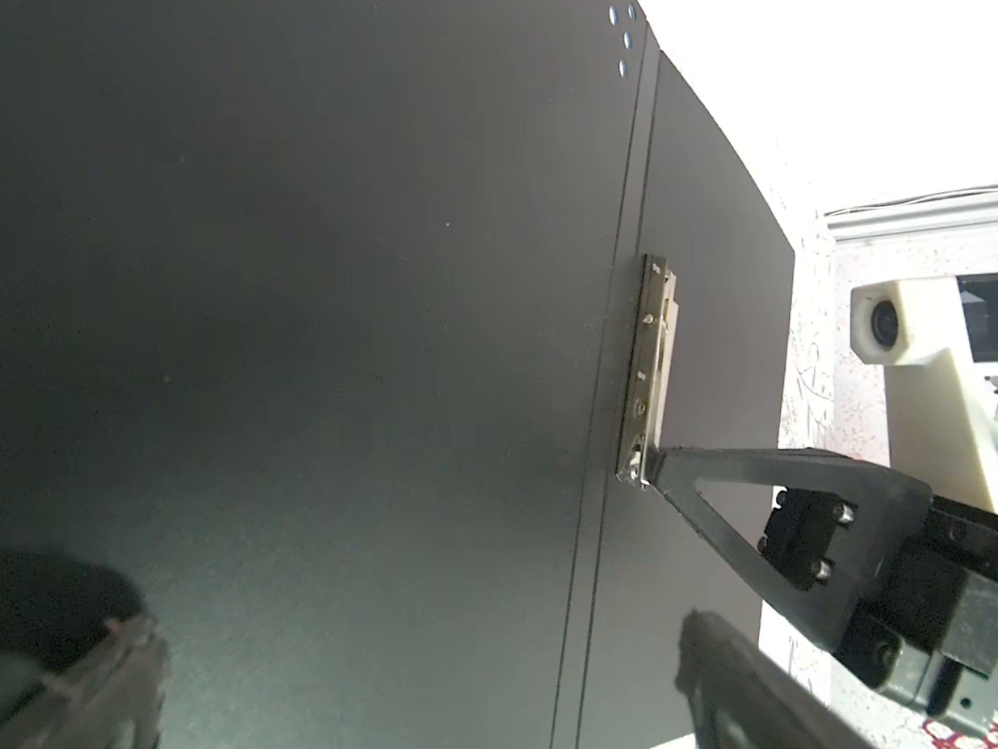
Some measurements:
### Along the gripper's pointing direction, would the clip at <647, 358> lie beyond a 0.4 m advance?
no

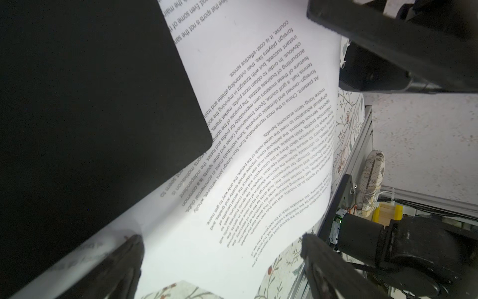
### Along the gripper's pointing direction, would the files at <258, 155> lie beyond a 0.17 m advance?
no

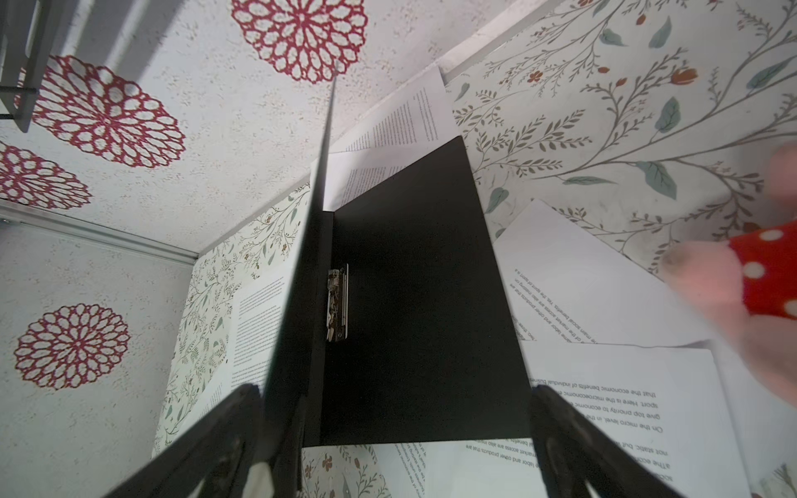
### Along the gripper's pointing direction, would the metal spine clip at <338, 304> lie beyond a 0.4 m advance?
no

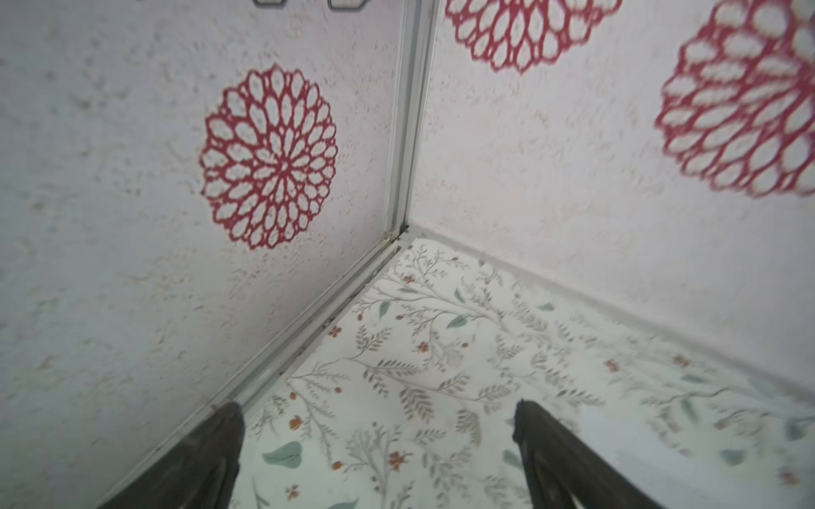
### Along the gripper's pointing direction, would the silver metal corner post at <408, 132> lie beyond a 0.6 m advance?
no

